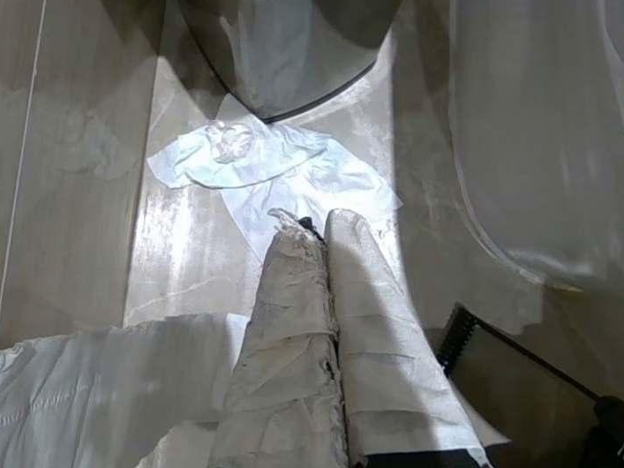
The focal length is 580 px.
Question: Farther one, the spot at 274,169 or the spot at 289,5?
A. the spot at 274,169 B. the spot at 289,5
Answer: A

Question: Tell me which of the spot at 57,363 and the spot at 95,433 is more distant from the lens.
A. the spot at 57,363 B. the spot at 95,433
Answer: B

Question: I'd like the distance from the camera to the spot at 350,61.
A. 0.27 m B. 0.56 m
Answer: B

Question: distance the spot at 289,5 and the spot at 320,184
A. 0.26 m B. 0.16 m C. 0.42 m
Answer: A

